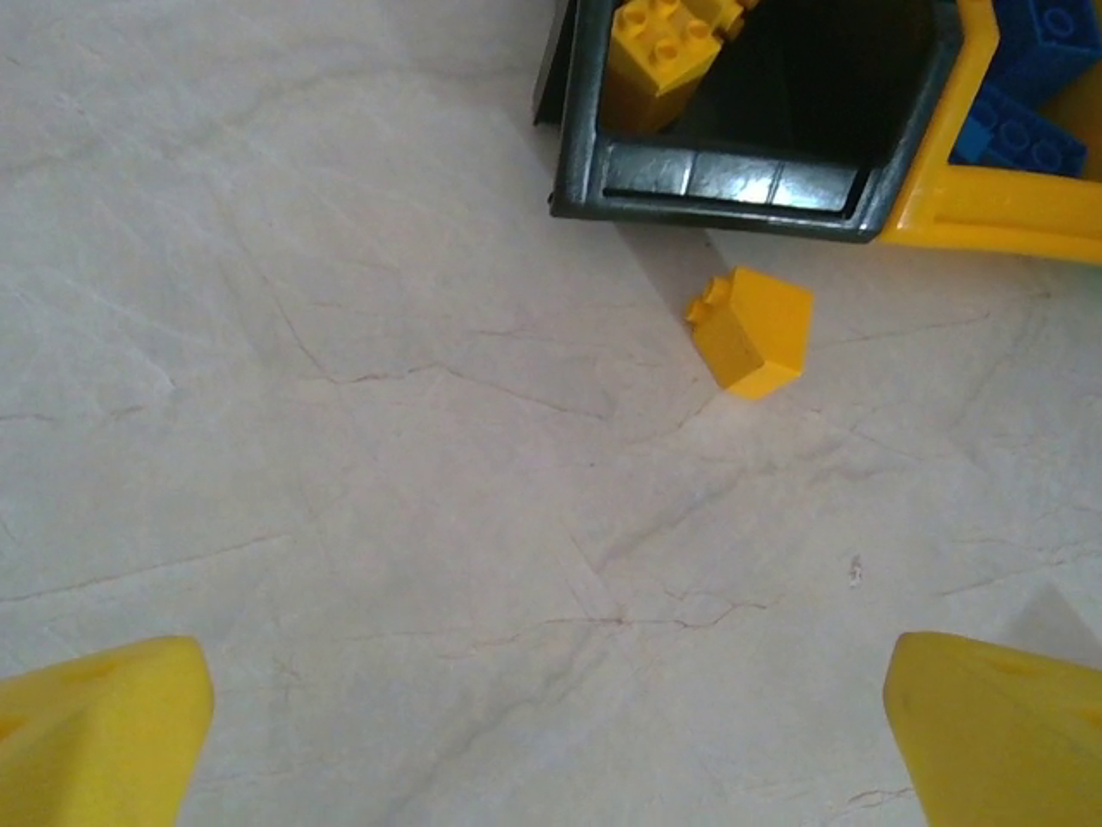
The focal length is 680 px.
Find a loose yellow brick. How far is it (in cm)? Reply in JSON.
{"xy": [753, 326], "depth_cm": 21.9}
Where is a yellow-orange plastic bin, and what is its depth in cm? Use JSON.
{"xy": [1016, 224], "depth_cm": 24.6}
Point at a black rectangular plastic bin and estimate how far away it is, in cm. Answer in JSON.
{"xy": [724, 181], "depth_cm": 22.4}
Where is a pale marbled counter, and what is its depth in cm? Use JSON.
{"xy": [346, 431], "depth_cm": 21.6}
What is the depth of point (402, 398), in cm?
22.2
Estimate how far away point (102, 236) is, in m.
0.22
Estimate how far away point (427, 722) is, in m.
0.20
